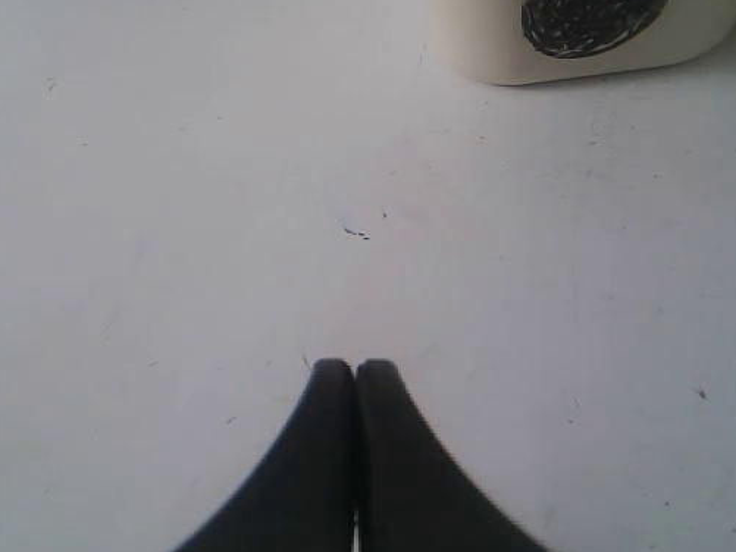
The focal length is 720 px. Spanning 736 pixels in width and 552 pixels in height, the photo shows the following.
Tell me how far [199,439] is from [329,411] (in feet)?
0.577

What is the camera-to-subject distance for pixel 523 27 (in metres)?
0.336

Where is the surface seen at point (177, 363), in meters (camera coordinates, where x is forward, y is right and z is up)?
(0.284, -0.075, -0.034)

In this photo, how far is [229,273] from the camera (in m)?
0.312

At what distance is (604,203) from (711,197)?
43 millimetres

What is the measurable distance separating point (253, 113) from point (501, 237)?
163 millimetres

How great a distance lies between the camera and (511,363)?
26.6 cm

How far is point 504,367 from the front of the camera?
265mm

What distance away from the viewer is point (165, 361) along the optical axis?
0.937 ft

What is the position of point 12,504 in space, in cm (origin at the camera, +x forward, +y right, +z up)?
(25.3, -12.2, -7.8)

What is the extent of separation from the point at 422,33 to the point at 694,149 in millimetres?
172

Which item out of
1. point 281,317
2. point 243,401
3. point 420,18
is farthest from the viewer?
point 420,18

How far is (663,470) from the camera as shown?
234 millimetres

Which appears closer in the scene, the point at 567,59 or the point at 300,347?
the point at 300,347

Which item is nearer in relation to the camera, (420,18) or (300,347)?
(300,347)

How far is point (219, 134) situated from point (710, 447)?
0.884 feet

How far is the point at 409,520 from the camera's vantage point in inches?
2.94

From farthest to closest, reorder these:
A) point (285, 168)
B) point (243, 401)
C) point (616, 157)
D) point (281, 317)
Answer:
point (285, 168) > point (616, 157) > point (281, 317) > point (243, 401)

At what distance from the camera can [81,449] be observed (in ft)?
0.867

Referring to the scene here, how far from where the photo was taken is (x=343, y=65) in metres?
0.410

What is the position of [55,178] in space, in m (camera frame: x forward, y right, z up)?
(0.375, -0.165, 0.051)

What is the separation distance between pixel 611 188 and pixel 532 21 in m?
0.087
